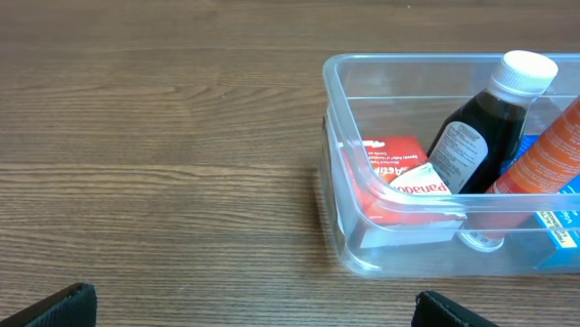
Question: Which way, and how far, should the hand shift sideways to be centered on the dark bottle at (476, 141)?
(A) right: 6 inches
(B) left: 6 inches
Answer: A

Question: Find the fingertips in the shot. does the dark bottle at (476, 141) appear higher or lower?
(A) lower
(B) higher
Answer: B

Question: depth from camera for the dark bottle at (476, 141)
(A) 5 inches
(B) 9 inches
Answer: B

